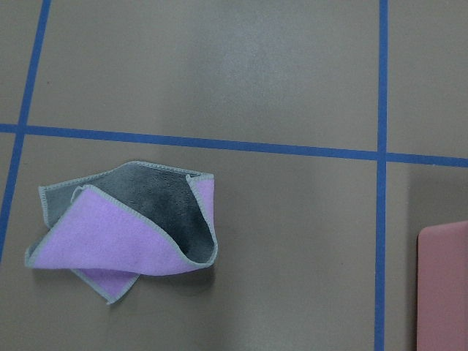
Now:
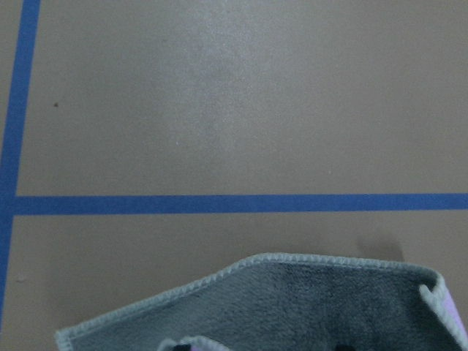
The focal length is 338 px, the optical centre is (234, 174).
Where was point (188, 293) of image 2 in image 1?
[99, 176]
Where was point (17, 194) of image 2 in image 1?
[27, 124]
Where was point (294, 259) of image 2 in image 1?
[152, 165]
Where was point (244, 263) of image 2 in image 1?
[125, 164]
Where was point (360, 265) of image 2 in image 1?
[187, 173]
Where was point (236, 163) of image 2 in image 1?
[133, 117]
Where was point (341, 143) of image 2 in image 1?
[192, 111]
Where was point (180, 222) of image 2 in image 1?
[101, 144]
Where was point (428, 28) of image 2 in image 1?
[259, 47]
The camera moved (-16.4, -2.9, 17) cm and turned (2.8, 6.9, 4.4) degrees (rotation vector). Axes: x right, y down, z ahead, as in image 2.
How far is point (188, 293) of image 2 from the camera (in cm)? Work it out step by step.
Match in image 1: (99, 176)
Lens distortion: small
Corrected for the turn = (99, 176) rotated by (-2.8, -6.9, -4.4) degrees = (50, 206)
Shift in x = 50 - 188 = -138 px
Pixels from centre = 50 - 234 = -184 px
Depth = (focal length × move right - pixels from centre × move ahead) / shift = (338 × (-16.4) - (-184) × 17) / (-138) = (-5543.2 - (-3128)) / (-138) = -2415.2 / (-138) = 17.5 cm
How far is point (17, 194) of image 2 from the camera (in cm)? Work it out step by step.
Match in image 1: (27, 124)
Lens distortion: small
Corrected for the turn = (27, 124) rotated by (-2.8, -6.9, -4.4) degrees = (-35, 156)
Shift in x = -35 - 17 = -52 px
Pixels from centre = -35 - 234 = -269 px
Depth = (focal length × move right - pixels from centre × move ahead) / shift = (338 × (-16.4) - (-269) × 17) / (-52) = (-5543.2 - (-4573)) / (-52) = -970.2 / (-52) = 18.7 cm
